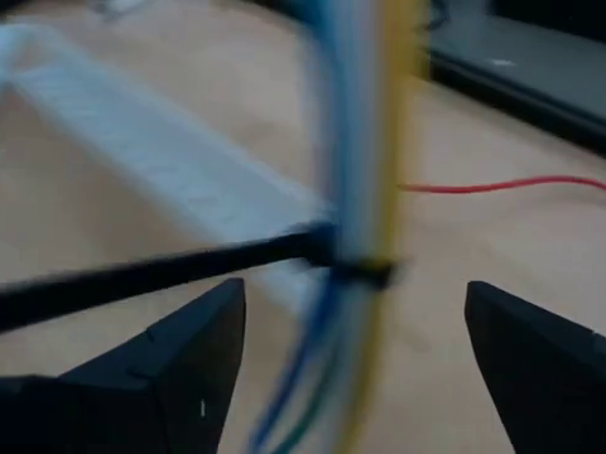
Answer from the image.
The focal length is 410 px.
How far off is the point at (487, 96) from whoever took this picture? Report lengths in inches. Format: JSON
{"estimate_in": 13.5}
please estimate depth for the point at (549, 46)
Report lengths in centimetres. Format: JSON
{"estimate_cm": 163.0}
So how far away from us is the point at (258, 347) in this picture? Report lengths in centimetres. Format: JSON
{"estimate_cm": 24.1}
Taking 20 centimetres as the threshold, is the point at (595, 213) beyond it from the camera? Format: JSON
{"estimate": true}
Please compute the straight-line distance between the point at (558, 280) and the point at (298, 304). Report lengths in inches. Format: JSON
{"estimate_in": 6.4}
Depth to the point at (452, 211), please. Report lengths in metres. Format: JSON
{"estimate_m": 0.285}
